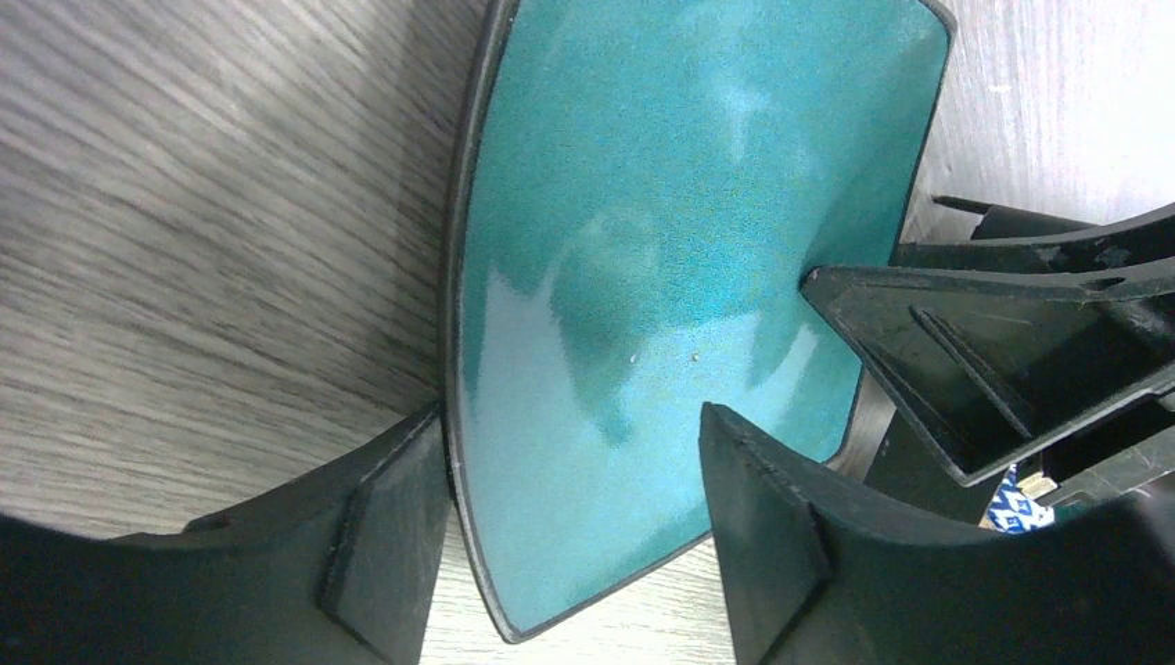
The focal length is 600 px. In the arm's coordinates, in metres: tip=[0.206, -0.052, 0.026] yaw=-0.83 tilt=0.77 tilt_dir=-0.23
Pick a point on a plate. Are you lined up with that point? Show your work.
Plate: at (667, 236)
Where the gripper would land if lowered straight down: (553, 392)
Offset right in the picture ~ 0.039 m
Offset up in the picture ~ 0.034 m
Picture right, in the arm's axes = (cos(yaw), sin(yaw)) = (cos(-0.83), sin(-0.83)) = (0.675, -0.738)
Picture up, in the arm's axes = (-sin(yaw), cos(yaw)) = (0.738, 0.675)
Move = offset right * picture right + offset up * picture up = 0.039 * (0.675, -0.738) + 0.034 * (0.738, 0.675) = (0.051, -0.006) m
Goal = tip + move = (0.206, -0.052) + (0.051, -0.006) = (0.257, -0.058) m
Length of the move = sqrt(0.051**2 + (-0.006)**2) = 0.051 m
Lined up (within 0.02 m)? 0.051 >= 0.02, so no
